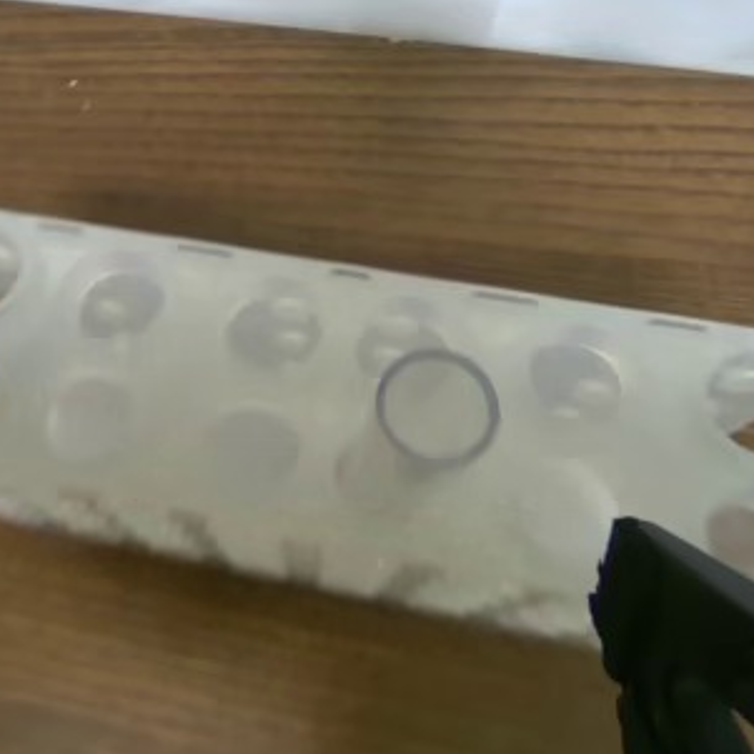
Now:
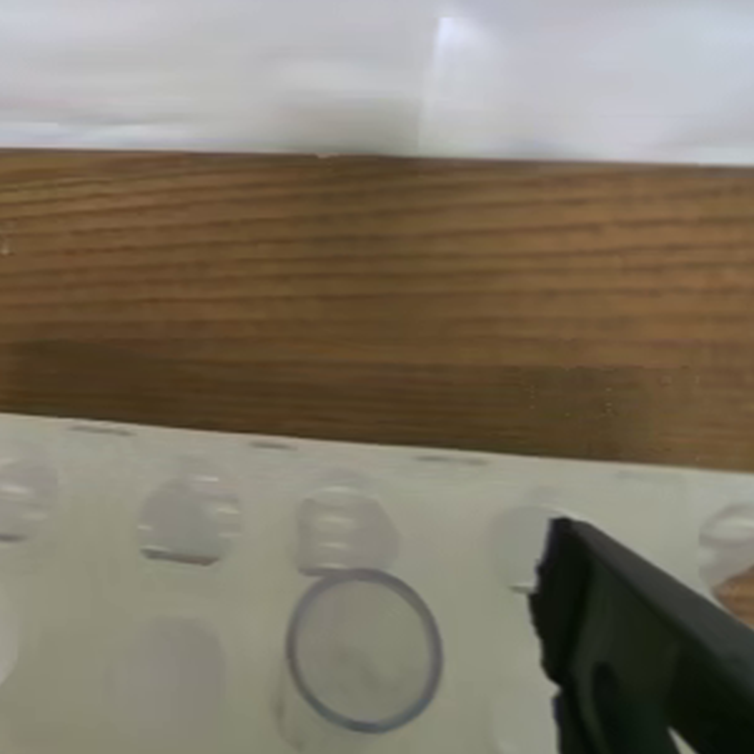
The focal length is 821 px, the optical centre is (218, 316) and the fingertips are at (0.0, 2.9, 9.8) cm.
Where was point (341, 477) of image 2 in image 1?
[408, 306]
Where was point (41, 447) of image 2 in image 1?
[150, 261]
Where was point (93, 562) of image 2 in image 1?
[190, 362]
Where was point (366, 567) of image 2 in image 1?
[442, 352]
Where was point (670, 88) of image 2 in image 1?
out of view
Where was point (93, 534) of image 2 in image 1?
[191, 339]
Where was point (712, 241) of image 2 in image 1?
out of view
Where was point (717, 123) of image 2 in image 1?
out of view
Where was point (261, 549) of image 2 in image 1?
[334, 365]
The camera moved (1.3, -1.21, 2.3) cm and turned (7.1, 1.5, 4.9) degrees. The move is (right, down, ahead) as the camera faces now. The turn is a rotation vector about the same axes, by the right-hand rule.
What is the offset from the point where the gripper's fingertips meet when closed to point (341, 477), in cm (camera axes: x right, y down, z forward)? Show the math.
In image 1: (408, 306)
Lens distortion: small
Corrected for the turn = (408, 306) rotated by (-7.1, -1.5, -4.9) degrees = (389, 392)
Shift in y = 392 - 477 = -85 px
Pixels from centre = 392 - 316 = 76 px
Depth = (focal length * move down - pixels from centre * move ahead) / shift = (821 * (-1.21) - 76 * 2.3) / (-85) = (-993.41 - 174.8) / (-85) = -1168.21 / (-85) = 13.7 cm
Right of the camera = (x - centre x) * depth / focal length = (341 - 218) * 13.7 / 821 = 2.1 cm
Down from the camera = (y - centre y) * depth / focal length = (477 - 316) * 13.7 / 821 = 2.7 cm
From the fingertips = (right, down, depth) - fingertips = (2.1, 2.7, 13.7) - (0.0, 2.9, 9.8) = (2.1, -0.2, 3.9) cm
Between the fingers? no
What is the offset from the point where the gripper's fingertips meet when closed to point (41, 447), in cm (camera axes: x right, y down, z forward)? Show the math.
In image 1: (150, 261)
Lens distortion: small
Corrected for the turn = (150, 261) rotated by (-7.1, -1.5, -4.9) degrees = (128, 370)
Shift in x = 128 - 41 = 87 px
Pixels from centre = 128 - 218 = -90 px
Depth = (focal length * move right - pixels from centre * move ahead) / shift = (821 * 1.3 - (-90) * 2.3) / 87 = (1067.3 - (-207)) / 87 = 1274.3 / 87 = 14.6 cm
Right of the camera = (x - centre x) * depth / focal length = (41 - 218) * 14.6 / 821 = -3.1 cm
Down from the camera = (y - centre y) * depth / focal length = (447 - 316) * 14.6 / 821 = 2.3 cm
From the fingertips = (right, down, depth) - fingertips = (-3.1, 2.3, 14.6) - (0.0, 2.9, 9.8) = (-3.1, -0.6, 4.8) cm
Between the fingers? no
